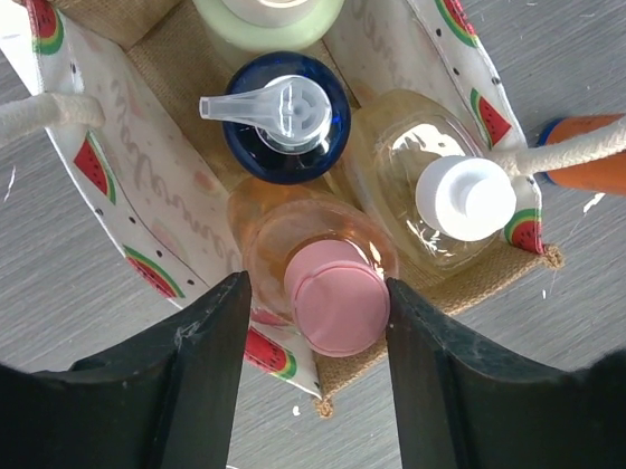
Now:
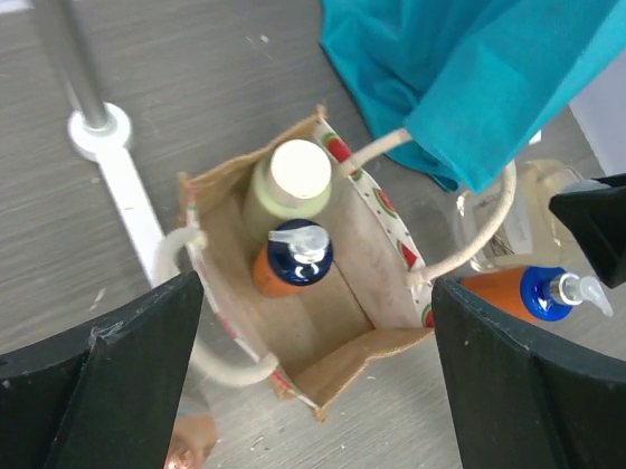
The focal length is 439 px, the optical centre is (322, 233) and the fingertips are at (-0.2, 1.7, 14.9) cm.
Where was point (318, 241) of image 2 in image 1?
[308, 113]
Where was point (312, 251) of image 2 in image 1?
[298, 137]
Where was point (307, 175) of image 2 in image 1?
out of view
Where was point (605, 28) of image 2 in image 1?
out of view
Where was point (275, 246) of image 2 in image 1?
[230, 126]
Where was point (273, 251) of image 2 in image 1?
[232, 133]
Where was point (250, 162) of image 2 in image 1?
out of view
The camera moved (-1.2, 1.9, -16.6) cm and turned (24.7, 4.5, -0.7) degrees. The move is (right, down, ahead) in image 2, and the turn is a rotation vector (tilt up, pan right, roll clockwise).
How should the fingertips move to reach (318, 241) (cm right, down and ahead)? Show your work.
In image 1: (308, 113)
Lens distortion: small
With the camera's turn undone = (308, 113) rotated by (-24.7, -4.5, 0.7) degrees = (274, 305)
Disparity in y = 305 - 241 = 64 px
Pixels from centre = 305 - 233 = 72 px
Depth = (focal length * move down - pixels from centre * move ahead) / disparity = (439 * 1.9 - 72 * (-16.6)) / 64 = (834.1 - (-1195.2)) / 64 = 2029.3 / 64 = 31.7 cm
Right of the camera = (x - centre x) * depth / focal length = (318 - 322) * 31.7 / 439 = -0.3 cm
Down from the camera = (y - centre y) * depth / focal length = (241 - 233) * 31.7 / 439 = 0.6 cm
From the fingertips = (right, down, depth) - fingertips = (-0.3, 0.6, 31.7) - (-0.2, 1.7, 14.9) = (-0.1, -1.1, 16.8) cm
Between the fingers? no
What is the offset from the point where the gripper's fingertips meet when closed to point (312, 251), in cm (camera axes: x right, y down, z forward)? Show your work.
In image 1: (298, 137)
Lens distortion: small
With the camera's turn undone = (298, 137) rotated by (-24.7, -4.5, 0.7) degrees = (263, 329)
Disparity in y = 329 - 251 = 78 px
Pixels from centre = 329 - 233 = 96 px
Depth = (focal length * move down - pixels from centre * move ahead) / disparity = (439 * 1.9 - 96 * (-16.6)) / 78 = (834.1 - (-1593.6)) / 78 = 2427.7 / 78 = 31.1 cm
Right of the camera = (x - centre x) * depth / focal length = (312 - 322) * 31.1 / 439 = -0.7 cm
Down from the camera = (y - centre y) * depth / focal length = (251 - 233) * 31.1 / 439 = 1.3 cm
From the fingertips = (right, down, depth) - fingertips = (-0.7, 1.3, 31.1) - (-0.2, 1.7, 14.9) = (-0.5, -0.4, 16.2) cm
Between the fingers? no
